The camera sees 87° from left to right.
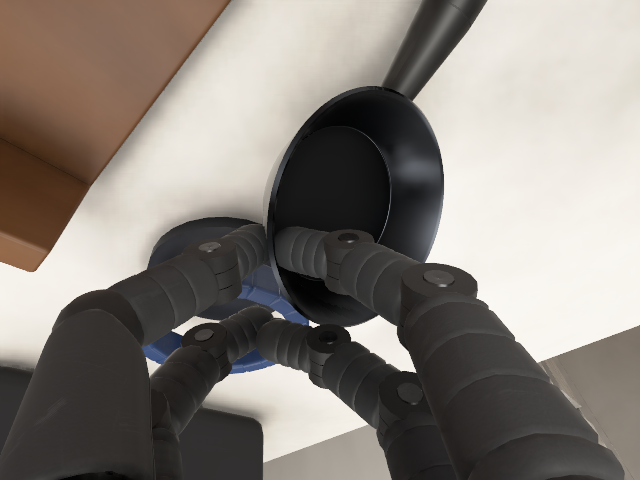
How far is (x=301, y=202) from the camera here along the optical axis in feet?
0.48

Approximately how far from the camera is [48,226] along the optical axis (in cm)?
15.1

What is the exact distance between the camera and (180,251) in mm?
229

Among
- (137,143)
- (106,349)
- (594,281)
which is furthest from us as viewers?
(594,281)

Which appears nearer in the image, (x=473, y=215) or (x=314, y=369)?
(x=314, y=369)

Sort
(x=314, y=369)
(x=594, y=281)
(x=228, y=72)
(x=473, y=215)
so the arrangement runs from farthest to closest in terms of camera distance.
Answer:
1. (x=594, y=281)
2. (x=473, y=215)
3. (x=228, y=72)
4. (x=314, y=369)

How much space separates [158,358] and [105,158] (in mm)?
143

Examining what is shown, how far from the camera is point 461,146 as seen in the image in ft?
0.69

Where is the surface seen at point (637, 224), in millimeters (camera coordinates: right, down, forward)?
(266, -13, 281)

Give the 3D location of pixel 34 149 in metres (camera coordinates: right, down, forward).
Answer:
(-0.139, -0.044, 0.163)

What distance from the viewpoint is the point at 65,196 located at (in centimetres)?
16.5

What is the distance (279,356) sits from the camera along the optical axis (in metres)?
0.12

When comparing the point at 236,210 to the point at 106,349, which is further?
the point at 236,210

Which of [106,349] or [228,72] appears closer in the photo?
[106,349]

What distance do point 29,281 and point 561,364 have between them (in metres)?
2.58

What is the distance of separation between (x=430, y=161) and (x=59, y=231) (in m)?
0.18

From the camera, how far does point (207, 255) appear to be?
98mm

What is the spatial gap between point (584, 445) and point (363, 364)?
0.222 ft

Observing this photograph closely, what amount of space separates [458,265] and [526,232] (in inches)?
2.32

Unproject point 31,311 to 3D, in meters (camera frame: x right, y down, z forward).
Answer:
(-0.241, 0.060, 0.280)

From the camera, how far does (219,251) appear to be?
0.330ft

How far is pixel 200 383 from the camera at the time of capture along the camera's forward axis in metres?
0.11

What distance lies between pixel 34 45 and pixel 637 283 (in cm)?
51.1
